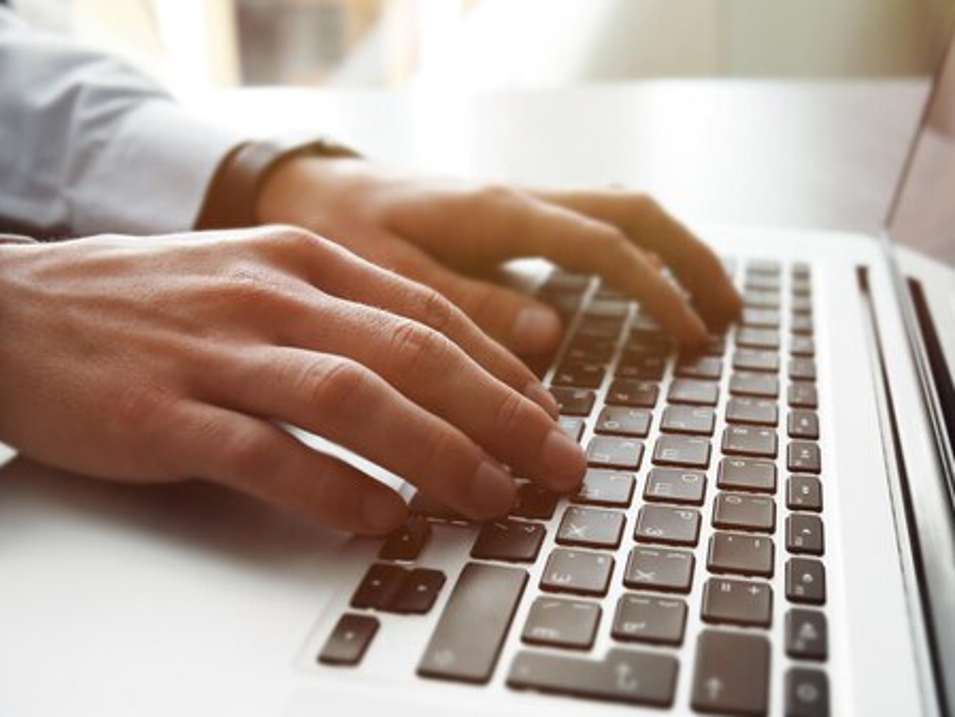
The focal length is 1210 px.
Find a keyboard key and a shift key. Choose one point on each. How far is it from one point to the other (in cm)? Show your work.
Keyboard key: at (598, 675), depth ≈ 26.4 cm
Shift key: at (473, 624), depth ≈ 27.5 cm
Difference in the image plane ≈ 3.0 cm
Depth difference = 27.5 − 26.4 = 1.1 cm
Total distance = √(difference in the image plane² + depth difference²) = √(3.0² + 1.1²) = 3.2 cm
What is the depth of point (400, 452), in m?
0.306
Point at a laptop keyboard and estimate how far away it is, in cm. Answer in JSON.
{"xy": [647, 524], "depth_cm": 31.3}
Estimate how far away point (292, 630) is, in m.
0.273
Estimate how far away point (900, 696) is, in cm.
26.5
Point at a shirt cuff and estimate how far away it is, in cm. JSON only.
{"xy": [149, 171], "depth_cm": 46.9}
